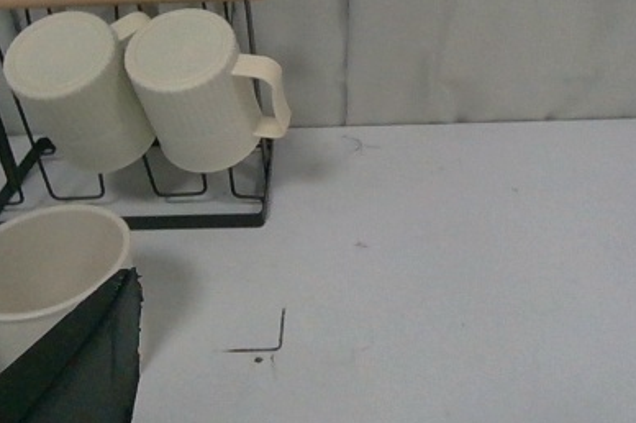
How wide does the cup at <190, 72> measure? About 3.6 inches, judging by the image.
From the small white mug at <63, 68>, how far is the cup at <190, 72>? Approximately 3.3 inches.
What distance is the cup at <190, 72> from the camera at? 16.7 inches, roughly.
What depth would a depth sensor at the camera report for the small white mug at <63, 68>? Approximately 16.8 inches.
